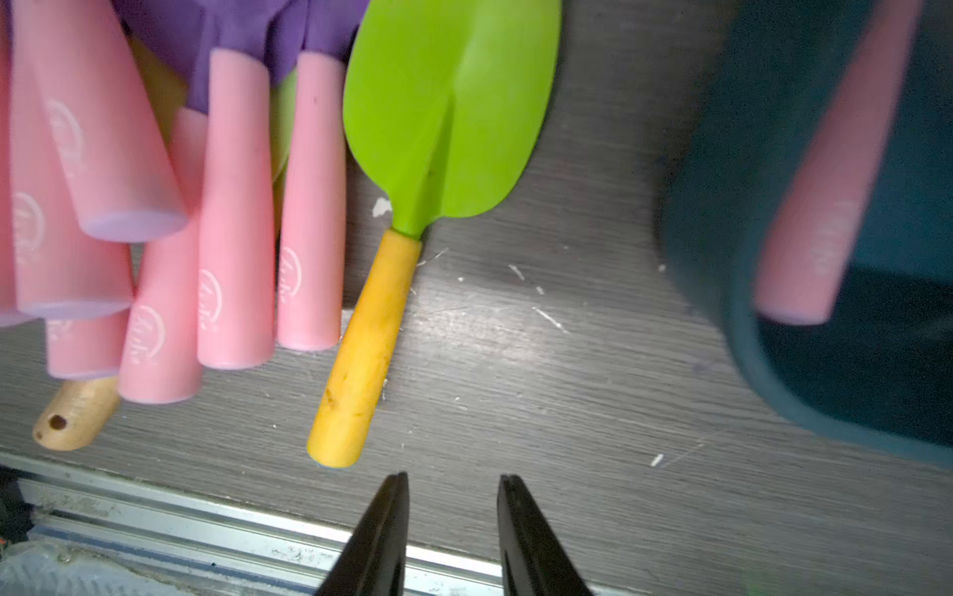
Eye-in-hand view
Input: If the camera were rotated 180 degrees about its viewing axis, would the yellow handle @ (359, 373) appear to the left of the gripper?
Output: No
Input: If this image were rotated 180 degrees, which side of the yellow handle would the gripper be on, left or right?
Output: Left
